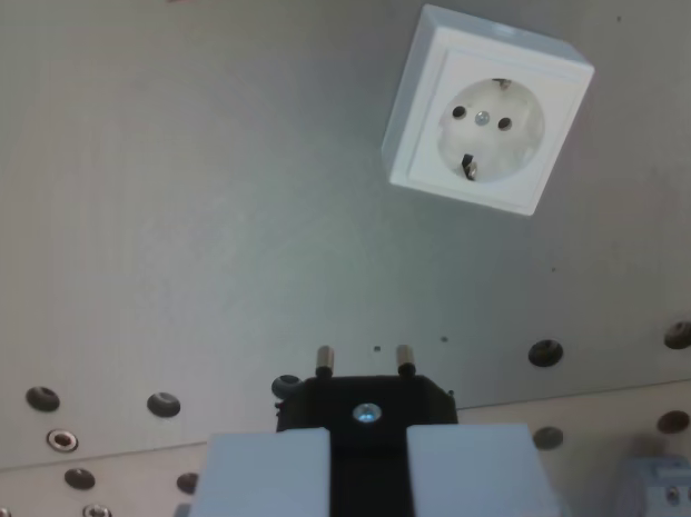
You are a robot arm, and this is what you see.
[request] the depth at pixel (288, 178), in centimetres? Leave out the unit.
[reply] 31.5
[request] If I'm looking through this camera, how far away is pixel (454, 339), in centimetres? Leave out the unit.
[reply] 35.6
[request] Quick one: depth of pixel (163, 387), in centimetres? Leave out the unit.
[reply] 37.3
